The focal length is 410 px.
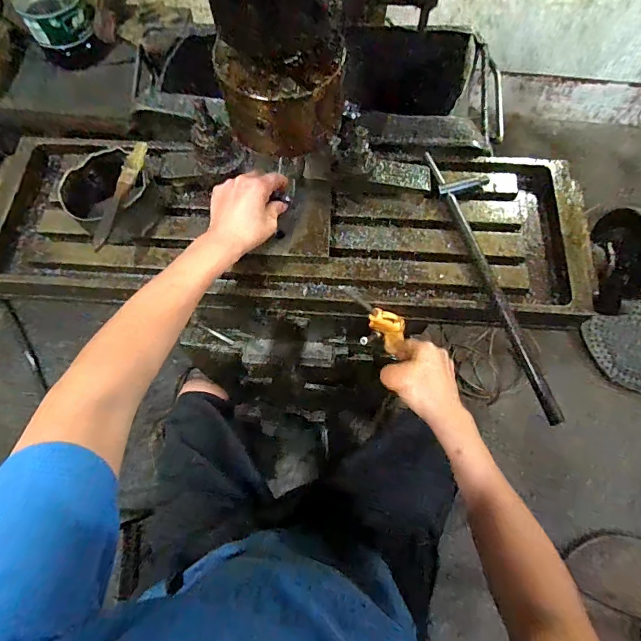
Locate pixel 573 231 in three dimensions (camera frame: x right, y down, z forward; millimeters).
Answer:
(335, -119, 549)

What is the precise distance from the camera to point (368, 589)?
1.716 ft

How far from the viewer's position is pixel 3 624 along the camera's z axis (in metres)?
0.195

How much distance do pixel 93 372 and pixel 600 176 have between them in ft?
6.998

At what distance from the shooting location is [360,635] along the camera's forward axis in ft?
0.980

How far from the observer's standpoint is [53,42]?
1.188 meters

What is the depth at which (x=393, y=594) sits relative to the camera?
51.8cm

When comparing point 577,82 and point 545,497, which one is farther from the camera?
point 577,82

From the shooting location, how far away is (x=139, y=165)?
1.705ft

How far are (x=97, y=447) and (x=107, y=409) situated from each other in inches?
1.13

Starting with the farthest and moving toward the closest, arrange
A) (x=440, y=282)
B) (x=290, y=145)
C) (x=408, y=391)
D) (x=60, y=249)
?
(x=60, y=249) > (x=440, y=282) > (x=408, y=391) > (x=290, y=145)

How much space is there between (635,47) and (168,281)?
1.872 m

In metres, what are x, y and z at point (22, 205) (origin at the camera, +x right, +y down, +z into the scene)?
(-0.428, -0.166, 0.596)

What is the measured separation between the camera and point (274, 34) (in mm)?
336

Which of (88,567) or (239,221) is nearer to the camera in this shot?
(88,567)

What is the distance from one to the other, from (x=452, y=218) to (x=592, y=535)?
1.209m

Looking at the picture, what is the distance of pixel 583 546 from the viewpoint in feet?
4.090

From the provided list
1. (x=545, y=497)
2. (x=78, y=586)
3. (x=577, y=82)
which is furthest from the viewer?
(x=577, y=82)

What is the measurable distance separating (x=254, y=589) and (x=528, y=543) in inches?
10.05

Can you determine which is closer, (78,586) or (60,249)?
(78,586)

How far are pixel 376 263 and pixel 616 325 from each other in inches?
49.58

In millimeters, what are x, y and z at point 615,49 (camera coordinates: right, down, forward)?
(1038, -950, 1455)

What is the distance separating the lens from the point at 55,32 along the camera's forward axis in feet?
3.854
